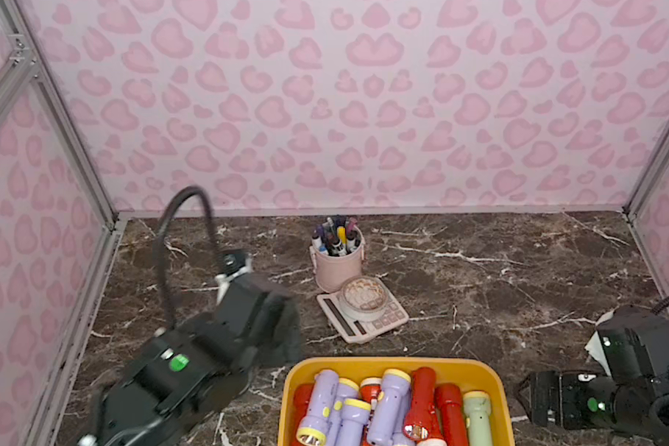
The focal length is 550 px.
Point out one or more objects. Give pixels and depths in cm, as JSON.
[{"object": "pink metal pen bucket", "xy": [335, 275], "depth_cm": 106.6}]
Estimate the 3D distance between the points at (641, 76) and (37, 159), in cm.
112.6
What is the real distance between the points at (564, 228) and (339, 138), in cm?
52.8
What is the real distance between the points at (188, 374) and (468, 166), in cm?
85.6
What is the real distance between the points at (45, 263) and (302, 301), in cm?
49.3
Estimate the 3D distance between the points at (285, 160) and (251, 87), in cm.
17.8
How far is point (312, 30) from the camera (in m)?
0.96
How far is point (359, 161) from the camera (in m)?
1.17
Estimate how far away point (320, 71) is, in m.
1.01
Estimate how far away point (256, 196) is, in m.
1.24
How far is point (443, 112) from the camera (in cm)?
107.8
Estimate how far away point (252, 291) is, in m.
0.54
